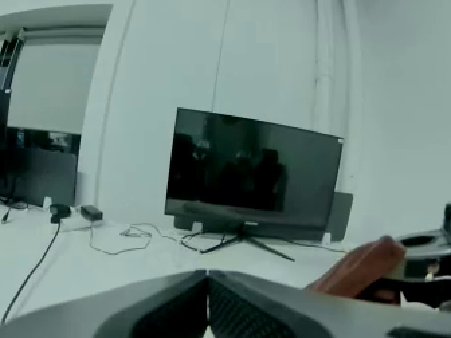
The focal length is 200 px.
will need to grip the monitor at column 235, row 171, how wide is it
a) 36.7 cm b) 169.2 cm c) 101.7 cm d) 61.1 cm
a) 36.7 cm
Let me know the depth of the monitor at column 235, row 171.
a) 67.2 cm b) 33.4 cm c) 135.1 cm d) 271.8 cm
a) 67.2 cm
